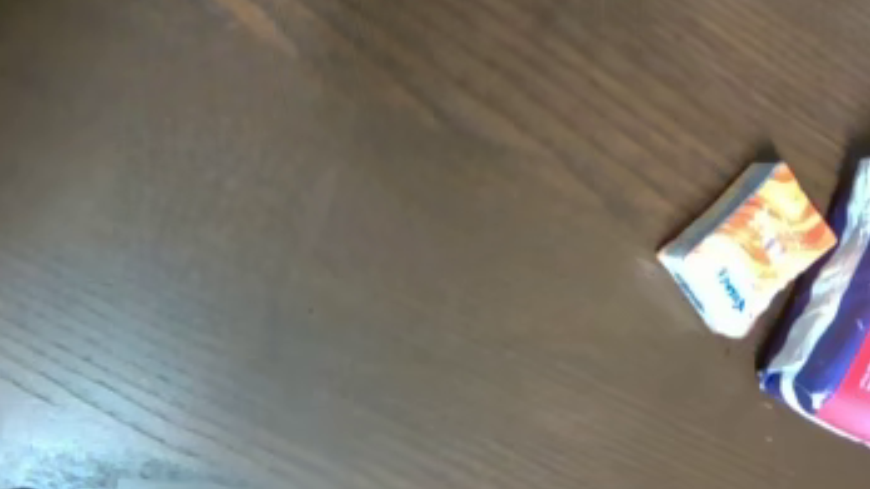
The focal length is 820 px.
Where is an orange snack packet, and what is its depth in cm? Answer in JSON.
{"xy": [760, 236], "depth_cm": 38.4}
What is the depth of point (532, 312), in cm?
39.5
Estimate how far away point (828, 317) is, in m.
0.388
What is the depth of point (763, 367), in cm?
42.3
